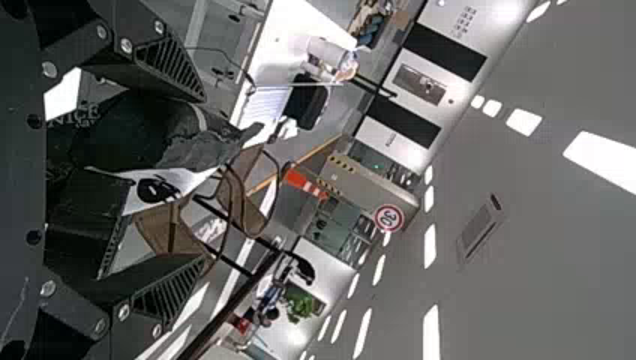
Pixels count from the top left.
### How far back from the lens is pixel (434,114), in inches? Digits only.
334

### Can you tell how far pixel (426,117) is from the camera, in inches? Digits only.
337

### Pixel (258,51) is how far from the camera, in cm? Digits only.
97

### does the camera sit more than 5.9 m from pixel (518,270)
no

